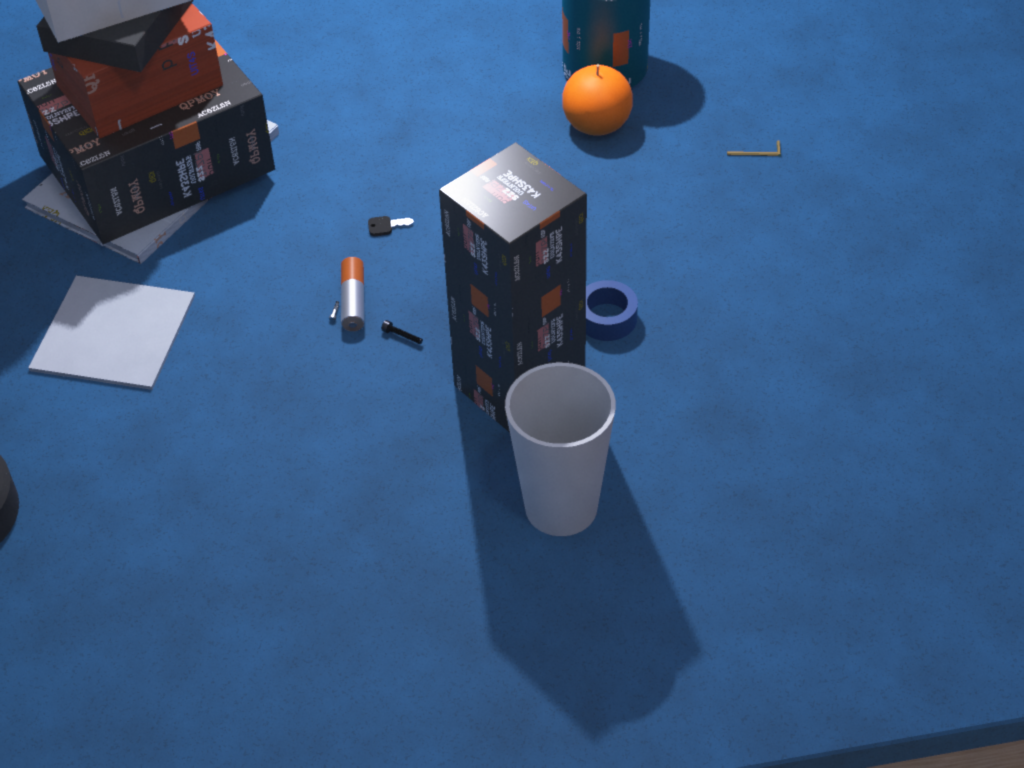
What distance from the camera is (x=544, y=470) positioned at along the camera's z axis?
1.192 metres

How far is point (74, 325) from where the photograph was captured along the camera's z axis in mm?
1399

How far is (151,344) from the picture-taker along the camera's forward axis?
1.384 m

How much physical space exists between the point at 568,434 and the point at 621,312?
0.176 meters

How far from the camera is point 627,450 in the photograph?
4.292ft

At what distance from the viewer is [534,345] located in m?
1.258

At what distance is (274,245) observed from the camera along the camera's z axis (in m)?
1.457

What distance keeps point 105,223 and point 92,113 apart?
0.093 metres

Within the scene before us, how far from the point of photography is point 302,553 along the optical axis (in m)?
1.255

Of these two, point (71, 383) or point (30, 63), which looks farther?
point (30, 63)

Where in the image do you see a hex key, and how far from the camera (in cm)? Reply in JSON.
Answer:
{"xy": [759, 153], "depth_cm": 151.0}

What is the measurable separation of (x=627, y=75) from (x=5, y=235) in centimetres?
54.6

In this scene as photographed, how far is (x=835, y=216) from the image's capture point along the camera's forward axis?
1.462 meters

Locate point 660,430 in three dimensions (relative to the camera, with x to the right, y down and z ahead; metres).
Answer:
(0.110, 0.034, 1.320)

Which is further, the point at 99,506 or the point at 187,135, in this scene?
the point at 187,135

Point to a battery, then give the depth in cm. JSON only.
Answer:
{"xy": [352, 294], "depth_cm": 139.3}

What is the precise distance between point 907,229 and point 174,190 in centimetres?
59.8

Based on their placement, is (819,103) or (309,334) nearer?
(309,334)

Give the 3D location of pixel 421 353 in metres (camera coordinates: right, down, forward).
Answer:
(-0.070, -0.024, 1.376)
